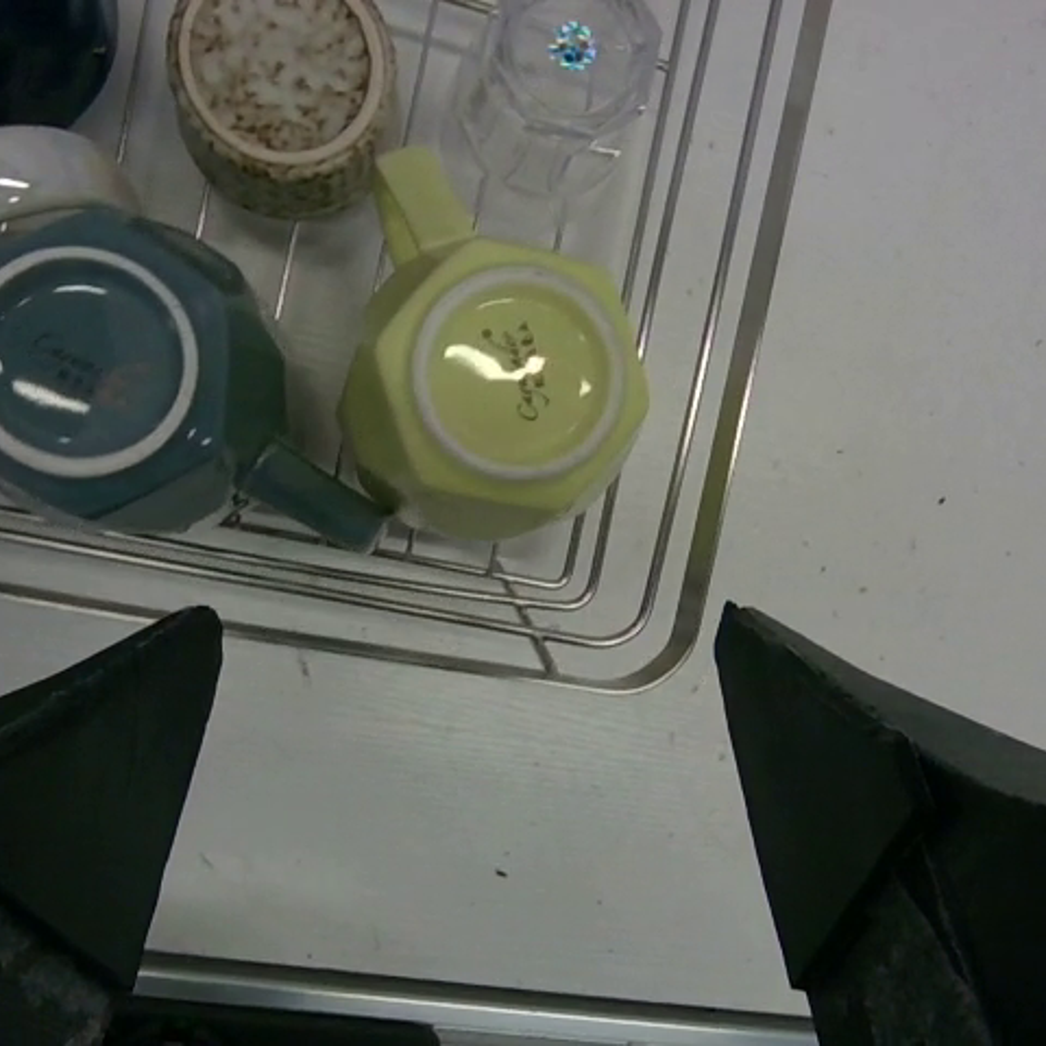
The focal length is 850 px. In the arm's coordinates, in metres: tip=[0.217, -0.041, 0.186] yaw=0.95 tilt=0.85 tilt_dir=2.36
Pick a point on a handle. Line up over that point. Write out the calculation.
Handle: pixel (421, 212)
Going straight down, the gripper lands at: (395, 591)
Offset right in the picture ≈ 0.000 m
Offset up in the picture ≈ 0.106 m
Picture right, in the arm's axes = (cos(yaw), sin(yaw)) = (cos(0.95), sin(0.95)) = (0.582, 0.813)
Picture up, in the arm's axes = (-sin(yaw), cos(yaw)) = (-0.813, 0.582)
Move = offset right × picture right + offset up × picture up = 0.000 × (0.582, 0.813) + 0.106 × (-0.813, 0.582) = (-0.086, 0.062) m
New position = tip + move = (0.217, -0.041) + (-0.086, 0.062) = (0.131, 0.021) m
Length of the move = √((-0.086)² + 0.062²) = 0.106 m
Lined up already (within 0.02 m)? 0.106 ≥ 0.02, so no
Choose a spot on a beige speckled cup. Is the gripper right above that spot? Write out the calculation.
Beige speckled cup: pixel (282, 81)
Going straight down, the gripper lands at: (395, 591)
Offset right in the picture ≈ -0.038 m
Offset up in the picture ≈ 0.152 m
Picture right, in the arm's axes = (cos(yaw), sin(yaw)) = (cos(0.95), sin(0.95)) = (0.582, 0.813)
Picture up, in the arm's axes = (-sin(yaw), cos(yaw)) = (-0.813, 0.582)
Move = offset right × picture right + offset up × picture up = -0.038 × (0.582, 0.813) + 0.152 × (-0.813, 0.582) = (-0.146, 0.058) m
New position = tip + move = (0.217, -0.041) + (-0.146, 0.058) = (0.071, 0.017) m
Length of the move = √((-0.146)² + 0.058²) = 0.157 m
Lined up (within 0.02 m)? 0.157 ≥ 0.02, so no
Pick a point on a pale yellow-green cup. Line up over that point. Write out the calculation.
Pale yellow-green cup: pixel (495, 397)
Going straight down, the gripper lands at: (395, 591)
Offset right in the picture ≈ 0.012 m
Offset up in the picture ≈ 0.053 m
Picture right, in the arm's axes = (cos(yaw), sin(yaw)) = (cos(0.95), sin(0.95)) = (0.582, 0.813)
Picture up, in the arm's axes = (-sin(yaw), cos(yaw)) = (-0.813, 0.582)
Move = offset right × picture right + offset up × picture up = 0.012 × (0.582, 0.813) + 0.053 × (-0.813, 0.582) = (-0.036, 0.041) m
New position = tip + move = (0.217, -0.041) + (-0.036, 0.041) = (0.181, 0.000) m
Length of the move = √((-0.036)² + 0.041²) = 0.055 m
Lined up already (within 0.02 m)? 0.055 ≥ 0.02, so no
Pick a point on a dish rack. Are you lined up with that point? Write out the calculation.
Dish rack: pixel (591, 604)
Going straight down, the gripper lands at: (395, 591)
Offset right in the picture ≈ 0.077 m
Offset up in the picture ≈ -0.006 m
Picture right, in the arm's axes = (cos(yaw), sin(yaw)) = (cos(0.95), sin(0.95)) = (0.582, 0.813)
Picture up, in the arm's axes = (-sin(yaw), cos(yaw)) = (-0.813, 0.582)
Move = offset right × picture right + offset up × picture up = 0.077 × (0.582, 0.813) + (-0.006) × (-0.813, 0.582) = (0.050, 0.059) m
New position = tip + move = (0.217, -0.041) + (0.050, 0.059) = (0.267, 0.018) m
Length of the move = √(0.050² + 0.059²) = 0.077 m
Lined up (within 0.02 m)? 0.077 ≥ 0.02, so no
